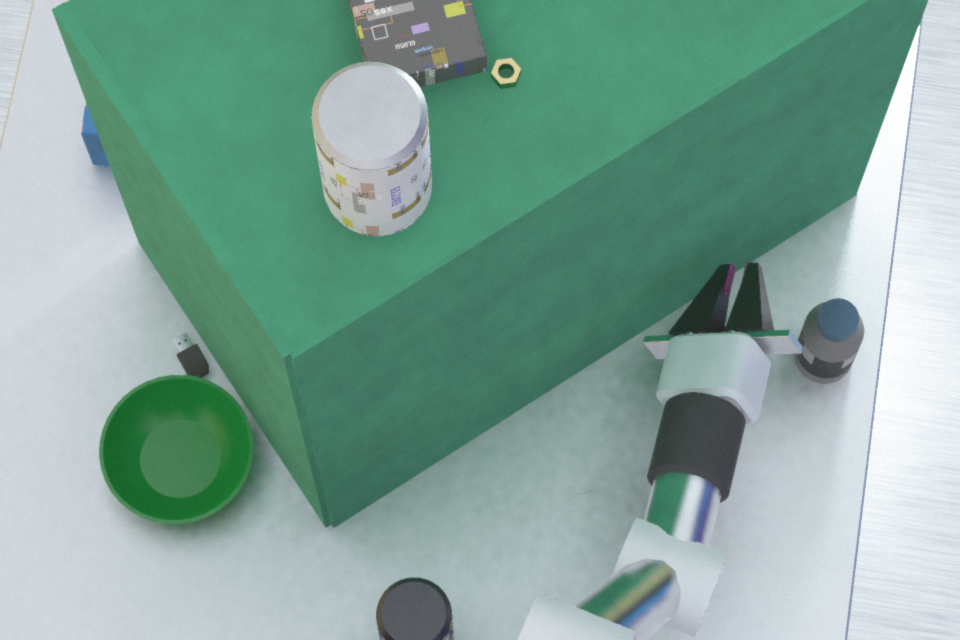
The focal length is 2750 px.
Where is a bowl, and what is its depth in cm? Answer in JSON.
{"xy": [176, 449], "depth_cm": 207.9}
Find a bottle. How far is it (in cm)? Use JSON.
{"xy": [829, 341], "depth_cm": 202.1}
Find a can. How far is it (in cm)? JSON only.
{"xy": [373, 148], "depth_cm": 155.1}
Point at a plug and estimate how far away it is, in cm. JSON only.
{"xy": [191, 357], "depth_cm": 209.7}
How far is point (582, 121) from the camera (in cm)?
168.7
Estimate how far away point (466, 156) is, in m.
1.680
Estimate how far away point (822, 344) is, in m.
2.026
